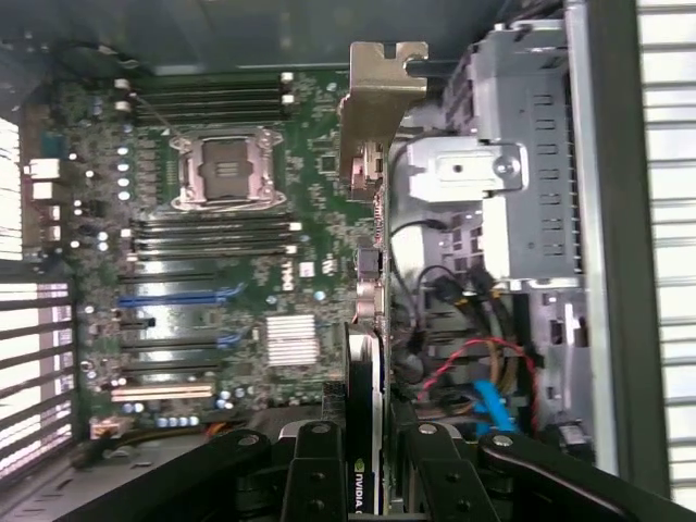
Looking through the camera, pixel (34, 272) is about 35.1cm away.
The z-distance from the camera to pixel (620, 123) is 25.4cm.
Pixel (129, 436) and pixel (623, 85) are 45.6cm apart.
